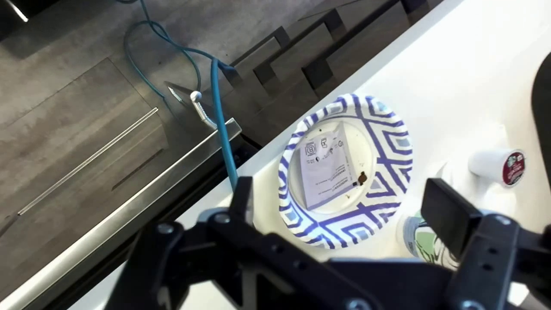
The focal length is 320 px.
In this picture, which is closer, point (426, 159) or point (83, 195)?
point (426, 159)

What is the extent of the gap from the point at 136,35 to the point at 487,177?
3.169ft

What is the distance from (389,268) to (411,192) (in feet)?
0.988

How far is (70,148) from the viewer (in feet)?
3.161

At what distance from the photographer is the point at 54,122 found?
933 mm

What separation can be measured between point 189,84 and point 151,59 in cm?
13.1

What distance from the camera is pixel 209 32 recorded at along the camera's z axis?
1.020 metres

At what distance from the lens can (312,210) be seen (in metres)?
0.323

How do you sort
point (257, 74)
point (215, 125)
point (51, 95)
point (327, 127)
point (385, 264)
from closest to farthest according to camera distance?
point (385, 264), point (327, 127), point (215, 125), point (257, 74), point (51, 95)

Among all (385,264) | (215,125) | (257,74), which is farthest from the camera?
(257,74)

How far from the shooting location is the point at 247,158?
344 mm

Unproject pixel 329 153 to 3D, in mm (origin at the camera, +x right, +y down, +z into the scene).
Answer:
(51, -3, 308)

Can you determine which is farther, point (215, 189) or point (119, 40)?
point (119, 40)

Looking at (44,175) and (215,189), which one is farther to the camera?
(44,175)

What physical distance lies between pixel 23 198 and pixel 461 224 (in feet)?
3.866

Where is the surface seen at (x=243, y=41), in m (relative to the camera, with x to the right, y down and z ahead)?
(-0.114, -0.386, 1.063)

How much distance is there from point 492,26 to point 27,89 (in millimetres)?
1088

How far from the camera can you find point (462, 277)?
0.078m

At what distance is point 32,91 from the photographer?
0.897m

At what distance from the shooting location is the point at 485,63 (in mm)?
365

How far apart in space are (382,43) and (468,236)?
14.43 inches

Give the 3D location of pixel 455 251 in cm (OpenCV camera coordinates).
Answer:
(7.4, 3.9, 13.1)

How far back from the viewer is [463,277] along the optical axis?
7.8 cm
